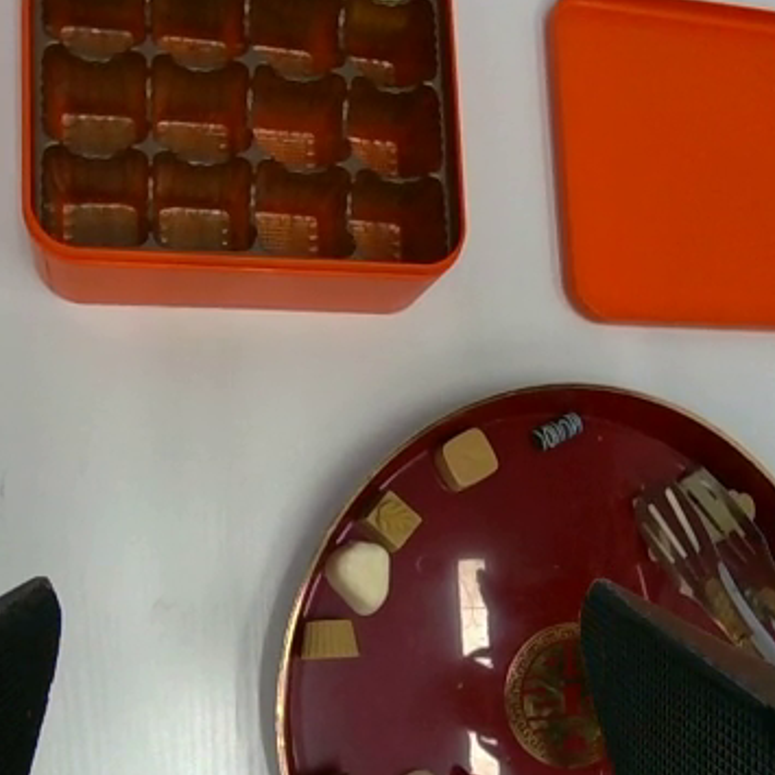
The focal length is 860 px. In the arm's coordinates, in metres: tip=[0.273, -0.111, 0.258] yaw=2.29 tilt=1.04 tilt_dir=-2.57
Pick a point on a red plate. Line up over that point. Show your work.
Red plate: pixel (498, 566)
Spot straight below the gripper: (193, 617)
Error right in the image ≈ 0.146 m
Error up in the image ≈ 0.024 m
Image right, in the arm's axes = (cos(yaw), sin(yaw)) = (cos(2.29), sin(2.29)) = (-0.659, 0.752)
Image up, in the arm's axes = (-sin(yaw), cos(yaw)) = (-0.752, -0.659)
Move = error right × image right + error up × image up = 0.146 × (-0.659, 0.752) + 0.024 × (-0.752, -0.659) = (-0.114, 0.094) m
Goal = tip + move = (0.273, -0.111) + (-0.114, 0.094) = (0.159, -0.017) m
Distance to move = √((-0.114)² + 0.094²) = 0.148 m
Lined up before the move (within 0.02 m)? 0.148 ≥ 0.02, so no
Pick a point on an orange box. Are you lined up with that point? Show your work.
Orange box: pixel (241, 145)
Spot straight below the gripper: (193, 617)
Error right in the image ≈ 0.015 m
Error up in the image ≈ 0.218 m
Image right, in the arm's axes = (cos(yaw), sin(yaw)) = (cos(2.29), sin(2.29)) = (-0.659, 0.752)
Image up, in the arm's axes = (-sin(yaw), cos(yaw)) = (-0.752, -0.659)
Move = error right × image right + error up × image up = 0.015 × (-0.659, 0.752) + 0.218 × (-0.752, -0.659) = (-0.174, -0.132) m
Goal = tip + move = (0.273, -0.111) + (-0.174, -0.132) = (0.099, -0.243) m
Distance to move = √((-0.174)² + (-0.132)²) = 0.218 m
Lined up (within 0.02 m)? 0.218 ≥ 0.02, so no
